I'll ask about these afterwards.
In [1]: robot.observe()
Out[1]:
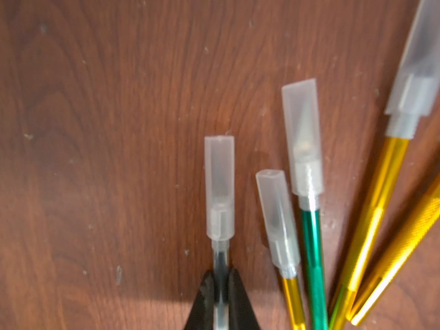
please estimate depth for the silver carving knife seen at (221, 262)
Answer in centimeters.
8.8

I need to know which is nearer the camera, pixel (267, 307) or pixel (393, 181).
pixel (393, 181)

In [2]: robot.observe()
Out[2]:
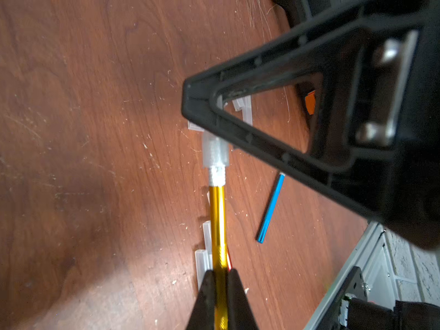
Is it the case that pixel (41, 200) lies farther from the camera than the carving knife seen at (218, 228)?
Yes.

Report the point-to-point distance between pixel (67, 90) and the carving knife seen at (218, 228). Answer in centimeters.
14.0

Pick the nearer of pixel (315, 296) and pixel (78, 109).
pixel (78, 109)

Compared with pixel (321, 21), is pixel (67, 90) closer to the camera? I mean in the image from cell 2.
No.

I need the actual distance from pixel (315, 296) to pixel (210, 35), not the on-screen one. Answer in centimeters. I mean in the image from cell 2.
37.7

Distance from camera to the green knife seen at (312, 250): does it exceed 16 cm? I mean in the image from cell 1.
No.

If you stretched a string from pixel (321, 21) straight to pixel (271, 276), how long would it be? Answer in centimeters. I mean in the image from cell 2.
24.4

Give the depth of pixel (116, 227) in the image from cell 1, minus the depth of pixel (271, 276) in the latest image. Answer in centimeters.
-13.5

